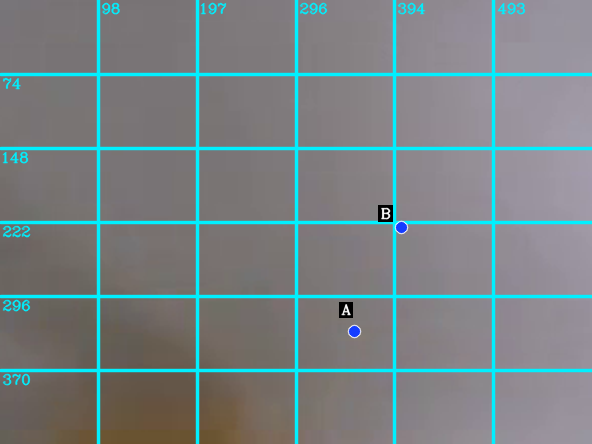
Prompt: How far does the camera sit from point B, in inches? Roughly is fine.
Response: It's roughly 4 inches from the lens.

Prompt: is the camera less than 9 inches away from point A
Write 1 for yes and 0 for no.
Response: 1

